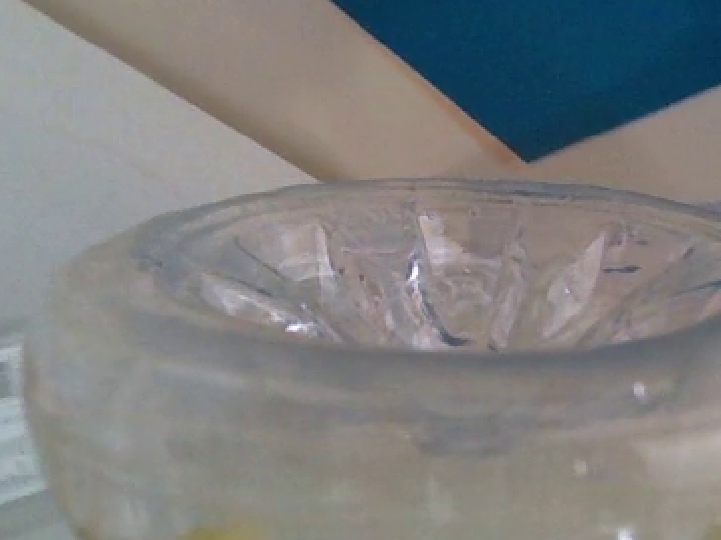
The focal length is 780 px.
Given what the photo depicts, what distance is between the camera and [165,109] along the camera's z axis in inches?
19.55

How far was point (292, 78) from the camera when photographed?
0.494m

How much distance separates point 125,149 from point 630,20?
295mm

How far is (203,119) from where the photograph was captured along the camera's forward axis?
0.515 m

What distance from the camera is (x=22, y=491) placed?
0.328 m

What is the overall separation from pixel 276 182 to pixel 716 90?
0.293m

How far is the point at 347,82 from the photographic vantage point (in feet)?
1.614

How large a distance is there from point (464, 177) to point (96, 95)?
249 mm

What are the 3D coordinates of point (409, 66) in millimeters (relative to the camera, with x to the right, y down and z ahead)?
(30, -123, 472)

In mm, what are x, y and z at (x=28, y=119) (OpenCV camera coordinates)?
(-171, -78, 432)

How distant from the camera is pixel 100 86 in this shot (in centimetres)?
46.7

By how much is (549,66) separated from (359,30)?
0.374 ft

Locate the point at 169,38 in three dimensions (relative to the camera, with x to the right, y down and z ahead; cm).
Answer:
(-11.0, -13.6, 47.6)

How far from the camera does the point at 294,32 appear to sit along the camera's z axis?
0.459 m

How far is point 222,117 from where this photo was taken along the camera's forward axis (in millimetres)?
533

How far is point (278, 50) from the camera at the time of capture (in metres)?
0.474

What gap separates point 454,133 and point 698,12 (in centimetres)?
17.6

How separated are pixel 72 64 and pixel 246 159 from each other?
11.9 centimetres
